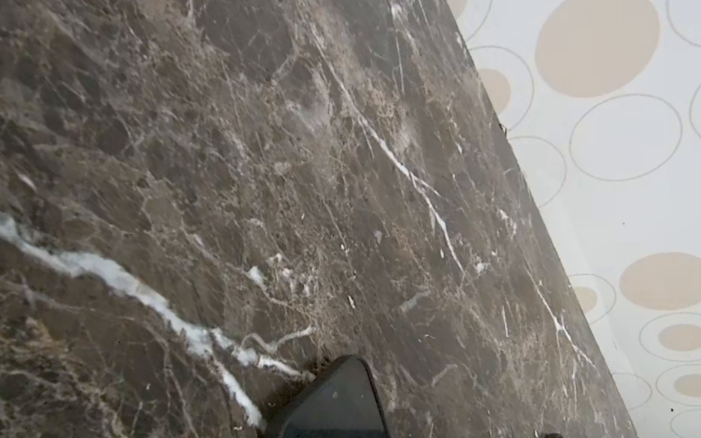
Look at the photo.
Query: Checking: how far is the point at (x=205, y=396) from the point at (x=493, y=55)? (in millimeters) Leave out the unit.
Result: 468
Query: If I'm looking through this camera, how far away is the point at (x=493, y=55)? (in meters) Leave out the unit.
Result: 0.543
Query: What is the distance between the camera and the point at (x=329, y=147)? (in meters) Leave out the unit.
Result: 0.281
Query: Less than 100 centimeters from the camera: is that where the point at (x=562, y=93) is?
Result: yes
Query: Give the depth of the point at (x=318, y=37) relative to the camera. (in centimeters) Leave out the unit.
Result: 29.4
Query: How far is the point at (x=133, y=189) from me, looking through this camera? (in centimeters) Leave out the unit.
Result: 17.7
